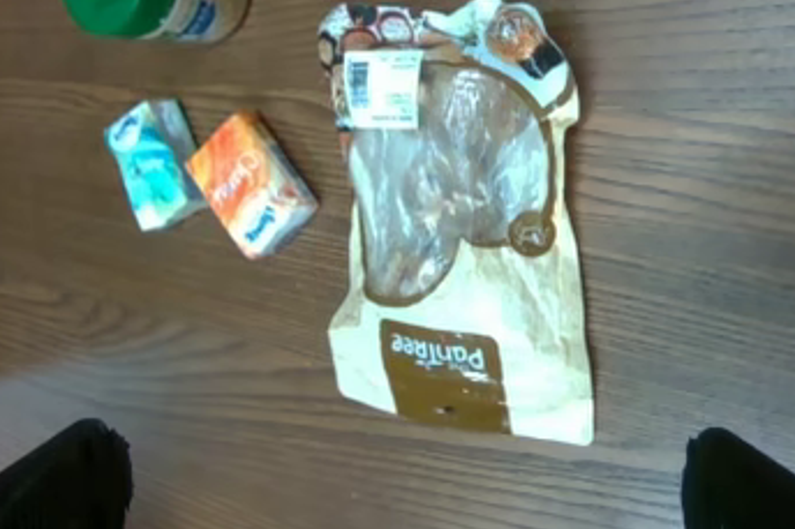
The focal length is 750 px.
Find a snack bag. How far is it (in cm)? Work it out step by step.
Pixel: (456, 326)
Opposite edges: (445, 14), (464, 427)
Span in pixels = √((464 - 445)² + (427 - 14)²) = 413 px
Real span ≈ 21.7 cm
Depth = focal length × real span / span in pixels = 750 × 21.7 / 413 = 39.4 cm
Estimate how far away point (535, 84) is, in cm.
34.8
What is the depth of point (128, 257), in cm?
53.7
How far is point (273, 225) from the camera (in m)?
0.432
